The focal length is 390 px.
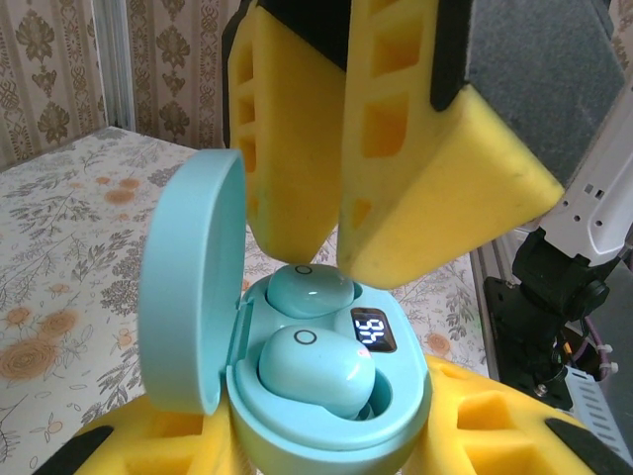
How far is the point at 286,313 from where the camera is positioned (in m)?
0.087

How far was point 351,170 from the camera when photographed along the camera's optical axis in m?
0.071

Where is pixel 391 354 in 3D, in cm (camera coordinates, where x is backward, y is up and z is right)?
(-7.7, -2.3, 1.4)

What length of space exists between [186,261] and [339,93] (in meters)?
0.076

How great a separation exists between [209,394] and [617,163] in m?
0.391

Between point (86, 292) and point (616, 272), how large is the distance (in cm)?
80.7

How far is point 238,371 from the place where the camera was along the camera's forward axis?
69mm

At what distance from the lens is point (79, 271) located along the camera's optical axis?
0.430 meters

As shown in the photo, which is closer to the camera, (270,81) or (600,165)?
(270,81)

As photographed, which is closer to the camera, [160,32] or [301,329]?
[301,329]

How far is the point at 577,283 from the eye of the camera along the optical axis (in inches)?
14.75

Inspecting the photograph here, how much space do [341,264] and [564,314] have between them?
0.426 meters

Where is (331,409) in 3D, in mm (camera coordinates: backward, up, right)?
(-64, -29, 2)

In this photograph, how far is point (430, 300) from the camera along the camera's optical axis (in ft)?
1.668

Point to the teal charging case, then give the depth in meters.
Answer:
[331,426], 0.060 meters

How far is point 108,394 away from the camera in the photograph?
1.066 ft

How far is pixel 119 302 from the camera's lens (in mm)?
407

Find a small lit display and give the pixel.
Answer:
[374,332]

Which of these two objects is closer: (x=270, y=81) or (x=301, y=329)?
(x=301, y=329)
